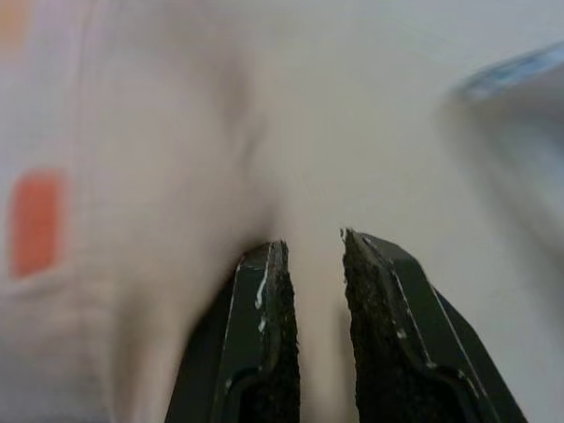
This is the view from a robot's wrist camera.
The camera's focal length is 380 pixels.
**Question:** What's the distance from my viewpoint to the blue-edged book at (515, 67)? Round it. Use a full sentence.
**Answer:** The image puts the blue-edged book at (515, 67) at a depth of 17 cm.

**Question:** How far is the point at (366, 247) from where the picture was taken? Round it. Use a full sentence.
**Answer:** The distance from the camera to the point at (366, 247) comes out to 9 cm.

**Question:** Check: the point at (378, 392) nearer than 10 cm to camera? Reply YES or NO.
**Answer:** YES

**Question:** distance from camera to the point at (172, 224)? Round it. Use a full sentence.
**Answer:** The camera sees the point at (172, 224) at a depth of 7 cm.

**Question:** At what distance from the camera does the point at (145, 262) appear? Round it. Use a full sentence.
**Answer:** Along the camera's viewing axis, the point at (145, 262) is 7 cm out.

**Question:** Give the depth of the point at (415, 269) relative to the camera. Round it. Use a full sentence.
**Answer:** The point at (415, 269) sits 7 cm from the camera.

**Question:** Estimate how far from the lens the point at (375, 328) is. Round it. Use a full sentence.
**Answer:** In this image, the depth of the point at (375, 328) is roughly 7 cm.

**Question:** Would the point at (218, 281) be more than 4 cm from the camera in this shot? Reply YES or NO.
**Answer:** YES

